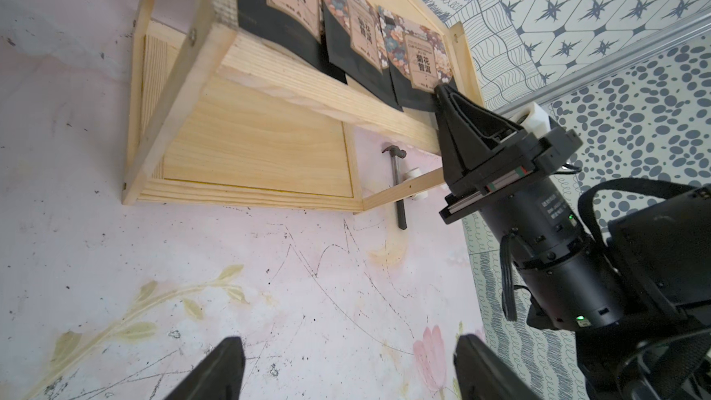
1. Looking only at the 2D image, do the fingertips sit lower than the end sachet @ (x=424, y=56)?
yes
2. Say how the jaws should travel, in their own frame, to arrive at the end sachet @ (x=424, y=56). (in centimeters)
right 7.1 cm / up 8.1 cm / forward 22.7 cm
